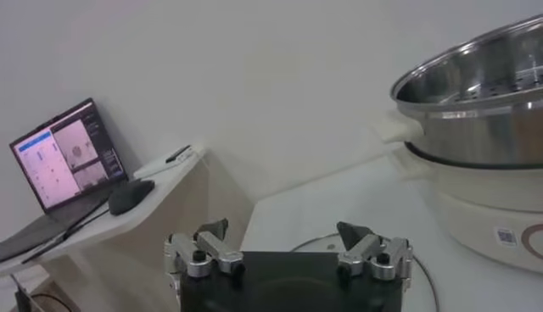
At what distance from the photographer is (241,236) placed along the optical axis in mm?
868

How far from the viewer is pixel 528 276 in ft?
1.046

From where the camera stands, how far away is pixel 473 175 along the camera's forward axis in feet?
0.962

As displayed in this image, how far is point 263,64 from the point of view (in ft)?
2.191

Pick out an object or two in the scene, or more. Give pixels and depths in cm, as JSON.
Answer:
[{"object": "laptop", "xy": [73, 156], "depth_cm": 81.8}]

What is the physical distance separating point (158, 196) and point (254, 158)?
0.288 meters

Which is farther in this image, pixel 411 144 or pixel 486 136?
pixel 411 144

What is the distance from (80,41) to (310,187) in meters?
0.710

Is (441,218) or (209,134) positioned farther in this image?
(209,134)

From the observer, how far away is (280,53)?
0.654m

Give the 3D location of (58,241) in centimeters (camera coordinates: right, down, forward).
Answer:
(-42.0, 16.4, 54.0)

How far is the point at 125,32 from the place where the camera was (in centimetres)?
69.1

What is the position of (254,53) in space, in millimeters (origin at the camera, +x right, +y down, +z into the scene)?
(-43, -246, 663)

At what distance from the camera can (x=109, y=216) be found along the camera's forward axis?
55.3 centimetres

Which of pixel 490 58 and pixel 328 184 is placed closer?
pixel 490 58

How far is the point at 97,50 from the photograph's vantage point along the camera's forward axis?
72.0 centimetres

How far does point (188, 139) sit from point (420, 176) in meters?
0.601

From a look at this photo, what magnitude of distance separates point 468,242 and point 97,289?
4.166 ft
